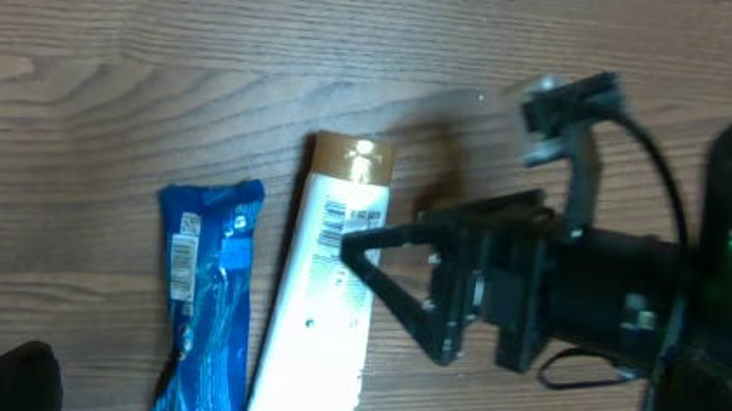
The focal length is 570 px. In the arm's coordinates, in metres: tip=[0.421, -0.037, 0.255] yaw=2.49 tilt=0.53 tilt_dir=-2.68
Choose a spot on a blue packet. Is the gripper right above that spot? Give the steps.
Blue packet: pixel (210, 215)
Spot straight below the gripper: (245, 239)
Offset right in the picture ≈ -0.020 m
Offset up in the picture ≈ 0.013 m
Picture right, in the arm's axes = (cos(yaw), sin(yaw)) = (cos(2.49), sin(2.49)) = (-0.795, 0.606)
Picture up, in the arm's axes = (-sin(yaw), cos(yaw)) = (-0.606, -0.795)
Move = offset right × picture right + offset up × picture up = -0.020 × (-0.795, 0.606) + 0.013 × (-0.606, -0.795) = (0.008, -0.022) m
Target = tip + move = (0.421, -0.037) + (0.008, -0.022) = (0.429, -0.059) m
Distance to move = √(0.008² + (-0.022)²) = 0.023 m
Lined up (within 0.02 m)? 0.023 ≥ 0.02, so no
